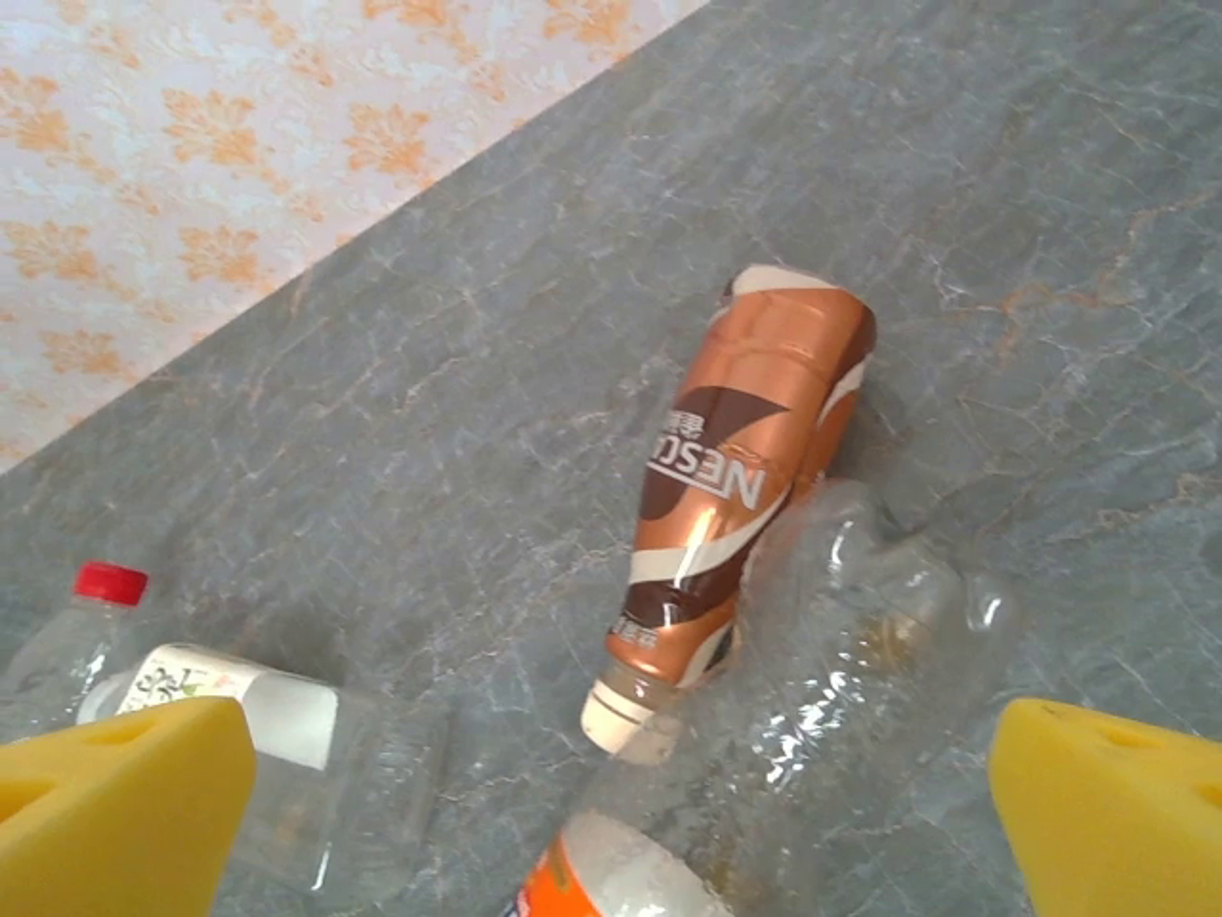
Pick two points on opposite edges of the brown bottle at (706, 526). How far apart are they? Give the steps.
Physical size: about 16.2 cm
Endpoints: (603, 746), (823, 281)
Size in the image = sqrt((823 - 603)^2 + (746 - 281)^2) = 514 px
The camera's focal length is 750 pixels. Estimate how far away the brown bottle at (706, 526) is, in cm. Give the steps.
Distance from the camera = focal length * physical size / size in the image = 750 * 16.2 / 514 = 23.6 cm
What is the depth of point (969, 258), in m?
0.28
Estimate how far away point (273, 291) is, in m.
0.51
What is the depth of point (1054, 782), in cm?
8.2
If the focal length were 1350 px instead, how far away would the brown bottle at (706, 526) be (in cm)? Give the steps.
Distance from the camera = focal length * physical size / size in the image = 1350 * 16.2 / 514 = 42.5 cm
